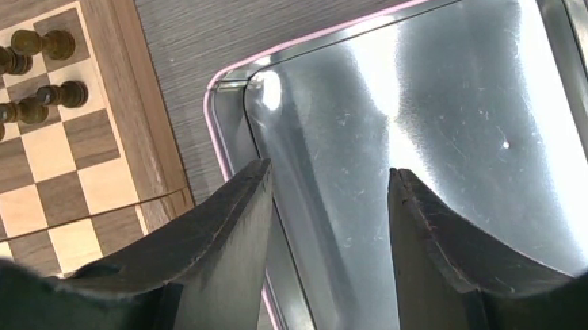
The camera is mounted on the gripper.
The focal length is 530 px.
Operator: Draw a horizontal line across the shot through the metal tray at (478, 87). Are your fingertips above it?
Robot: Nope
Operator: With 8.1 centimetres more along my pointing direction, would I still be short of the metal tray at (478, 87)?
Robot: Yep
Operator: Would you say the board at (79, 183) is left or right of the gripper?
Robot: Left
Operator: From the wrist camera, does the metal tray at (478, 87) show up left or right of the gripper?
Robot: Right
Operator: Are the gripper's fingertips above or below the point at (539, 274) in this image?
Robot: Above
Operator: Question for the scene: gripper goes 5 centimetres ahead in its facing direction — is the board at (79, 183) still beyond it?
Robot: Yep
